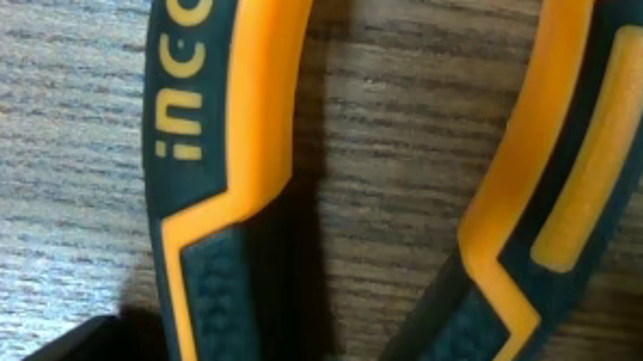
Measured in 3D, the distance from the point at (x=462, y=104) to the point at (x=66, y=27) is 5cm.
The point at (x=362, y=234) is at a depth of 10cm.
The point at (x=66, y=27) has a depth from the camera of 10cm.
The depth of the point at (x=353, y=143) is 10cm.
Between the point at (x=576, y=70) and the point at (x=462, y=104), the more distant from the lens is the point at (x=462, y=104).
